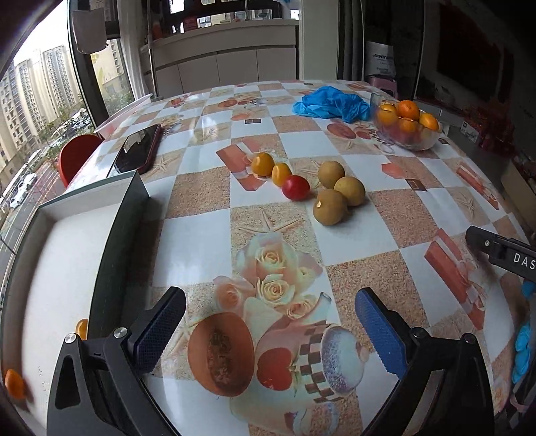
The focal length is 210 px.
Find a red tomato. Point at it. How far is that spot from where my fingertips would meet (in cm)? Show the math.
Where the fingertips would meet: pixel (270, 283), depth ≈ 13.1 cm
Red tomato: pixel (294, 188), depth ≈ 16.6 cm
Ahead = object depth − fingertip depth = 16.6 − 13.1 = 3.5 cm
Right of the fingertips ≈ 2.0 cm
Down from the fingertips ≈ -6.8 cm
Total distance = √(ahead² + right² + down²) = √(3.5² + 2.0² + (-6.8)²) = 7.9 cm
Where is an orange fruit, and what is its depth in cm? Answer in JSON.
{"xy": [263, 164], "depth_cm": 19.0}
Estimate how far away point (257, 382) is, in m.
0.094
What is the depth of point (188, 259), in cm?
14.6
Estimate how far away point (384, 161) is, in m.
0.215
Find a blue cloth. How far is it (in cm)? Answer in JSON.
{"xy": [328, 102], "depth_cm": 27.6}
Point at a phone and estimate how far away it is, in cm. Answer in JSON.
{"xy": [136, 153], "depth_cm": 24.8}
